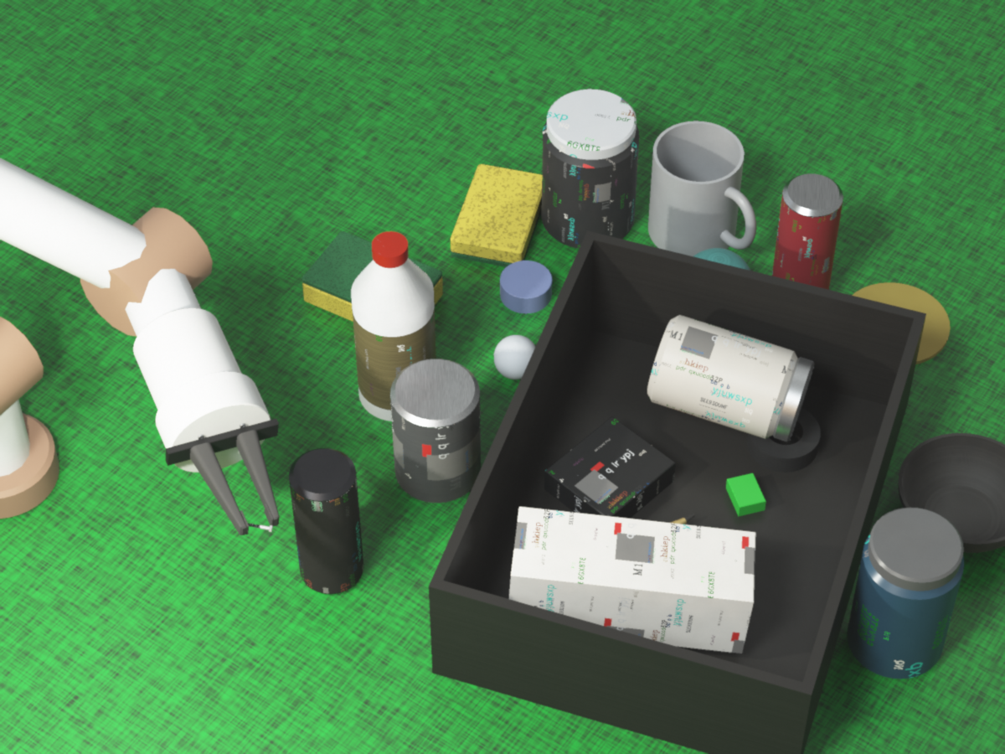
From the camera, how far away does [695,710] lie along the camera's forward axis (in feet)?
5.697

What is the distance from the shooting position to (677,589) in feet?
5.803

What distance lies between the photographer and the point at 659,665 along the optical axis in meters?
1.708

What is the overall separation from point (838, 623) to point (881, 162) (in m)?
0.583

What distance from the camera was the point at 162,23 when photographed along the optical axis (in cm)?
234.3

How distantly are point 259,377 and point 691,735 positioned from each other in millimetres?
529

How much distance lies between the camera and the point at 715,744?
176.3cm

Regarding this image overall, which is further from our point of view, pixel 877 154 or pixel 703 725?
pixel 877 154

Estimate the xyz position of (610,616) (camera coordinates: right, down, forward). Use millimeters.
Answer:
(85, 189, 1798)

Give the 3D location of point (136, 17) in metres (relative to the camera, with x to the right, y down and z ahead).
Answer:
(-0.378, -0.372, 2.349)

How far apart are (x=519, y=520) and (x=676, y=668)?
7.35 inches

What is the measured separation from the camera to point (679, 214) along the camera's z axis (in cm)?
208.1

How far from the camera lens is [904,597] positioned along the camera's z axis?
1732mm

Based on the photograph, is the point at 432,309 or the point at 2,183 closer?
the point at 2,183

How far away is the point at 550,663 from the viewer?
175.7 cm

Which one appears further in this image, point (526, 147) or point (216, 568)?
point (526, 147)

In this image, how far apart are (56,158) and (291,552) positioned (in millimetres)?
539

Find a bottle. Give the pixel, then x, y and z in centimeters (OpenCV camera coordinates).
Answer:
(390,320), at (-9.3, -4.7, 189.6)
